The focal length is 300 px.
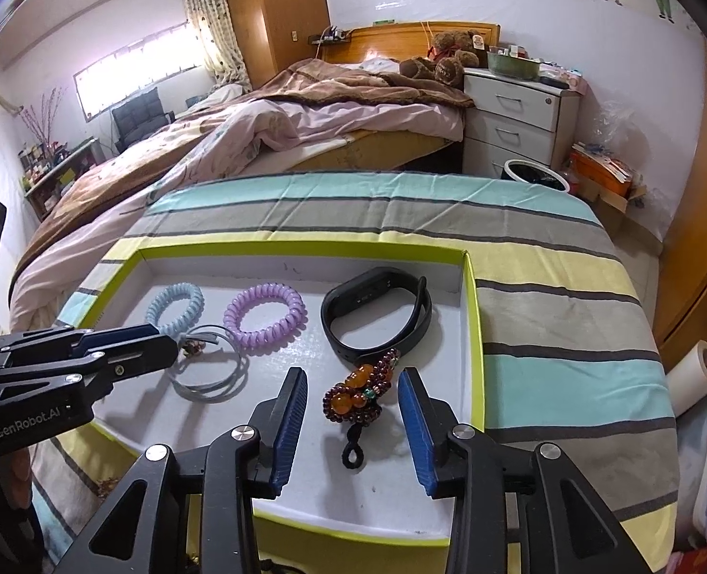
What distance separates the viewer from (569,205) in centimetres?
24.4

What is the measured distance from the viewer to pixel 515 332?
0.158 meters

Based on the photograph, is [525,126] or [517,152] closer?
[525,126]

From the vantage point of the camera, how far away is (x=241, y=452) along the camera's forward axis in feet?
0.219

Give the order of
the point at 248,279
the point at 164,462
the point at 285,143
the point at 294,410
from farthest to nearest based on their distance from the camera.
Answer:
the point at 285,143 > the point at 248,279 > the point at 294,410 > the point at 164,462

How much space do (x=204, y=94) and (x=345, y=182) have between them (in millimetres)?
2824

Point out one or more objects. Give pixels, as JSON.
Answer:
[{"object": "beaded bracelet", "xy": [360, 396]}]

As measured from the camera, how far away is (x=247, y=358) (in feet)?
0.543

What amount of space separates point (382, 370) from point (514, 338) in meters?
0.088

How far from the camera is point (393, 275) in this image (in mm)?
178

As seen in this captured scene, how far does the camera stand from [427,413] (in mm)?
87

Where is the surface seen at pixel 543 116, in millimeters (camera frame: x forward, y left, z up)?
(745, -654, 600)

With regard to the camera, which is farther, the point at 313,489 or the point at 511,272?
the point at 511,272

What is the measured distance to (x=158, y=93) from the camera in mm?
1801

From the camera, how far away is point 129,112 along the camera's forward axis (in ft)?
5.309

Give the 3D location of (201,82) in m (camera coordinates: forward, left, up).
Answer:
(1.995, 1.396, 1.927)

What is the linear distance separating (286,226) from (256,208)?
60 mm

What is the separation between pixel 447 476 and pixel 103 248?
72.6 centimetres
